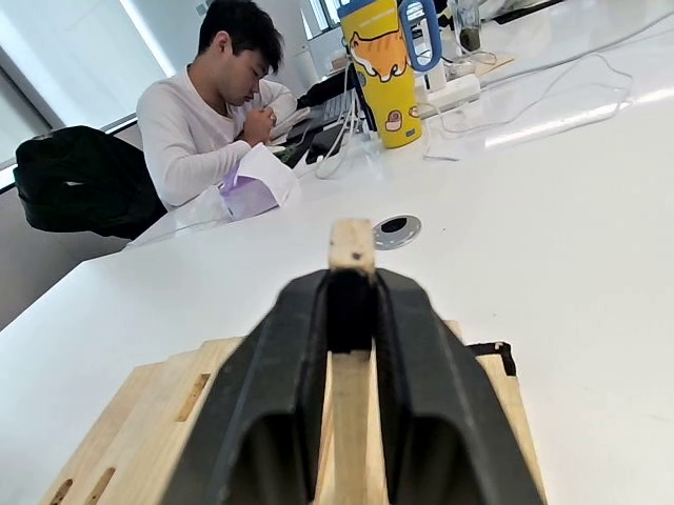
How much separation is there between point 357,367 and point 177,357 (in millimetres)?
230

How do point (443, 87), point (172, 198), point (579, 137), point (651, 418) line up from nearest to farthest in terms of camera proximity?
1. point (651, 418)
2. point (579, 137)
3. point (443, 87)
4. point (172, 198)

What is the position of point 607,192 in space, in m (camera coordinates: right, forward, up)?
(0.210, 0.254, 0.060)

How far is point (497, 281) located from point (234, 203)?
0.457m

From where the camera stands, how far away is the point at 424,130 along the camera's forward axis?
559 mm

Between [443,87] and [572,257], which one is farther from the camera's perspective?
[443,87]

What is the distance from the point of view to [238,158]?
921mm

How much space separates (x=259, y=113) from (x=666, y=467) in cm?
111.1

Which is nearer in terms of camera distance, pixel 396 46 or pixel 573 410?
pixel 573 410

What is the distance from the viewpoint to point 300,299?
0.077 m

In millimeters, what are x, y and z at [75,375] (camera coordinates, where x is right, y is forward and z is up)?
(-314, 377, -127)

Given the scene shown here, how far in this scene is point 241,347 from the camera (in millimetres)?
67

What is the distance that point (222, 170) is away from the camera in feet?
2.889

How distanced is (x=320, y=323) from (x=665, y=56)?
2.062ft

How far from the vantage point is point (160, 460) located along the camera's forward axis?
193 millimetres

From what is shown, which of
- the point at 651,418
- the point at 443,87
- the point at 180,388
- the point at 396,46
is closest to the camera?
the point at 651,418

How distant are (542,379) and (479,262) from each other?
10.5 centimetres

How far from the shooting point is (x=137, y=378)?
0.275 metres

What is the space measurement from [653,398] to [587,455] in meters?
0.042

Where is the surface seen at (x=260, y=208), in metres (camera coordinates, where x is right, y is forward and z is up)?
(-0.140, 0.551, 0.101)

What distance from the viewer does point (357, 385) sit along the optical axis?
98 mm

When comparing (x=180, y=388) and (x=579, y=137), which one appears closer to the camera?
(x=180, y=388)

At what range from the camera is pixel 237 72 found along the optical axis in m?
0.958
